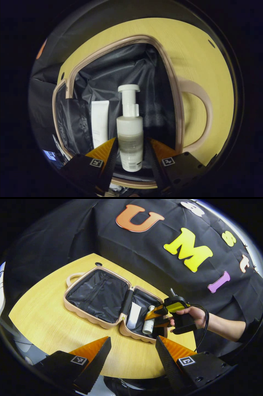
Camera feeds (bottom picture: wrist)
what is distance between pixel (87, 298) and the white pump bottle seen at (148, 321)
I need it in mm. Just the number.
271
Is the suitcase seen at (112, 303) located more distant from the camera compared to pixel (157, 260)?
no
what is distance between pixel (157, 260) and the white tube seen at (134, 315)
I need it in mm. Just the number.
454
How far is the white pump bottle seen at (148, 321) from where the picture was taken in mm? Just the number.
384
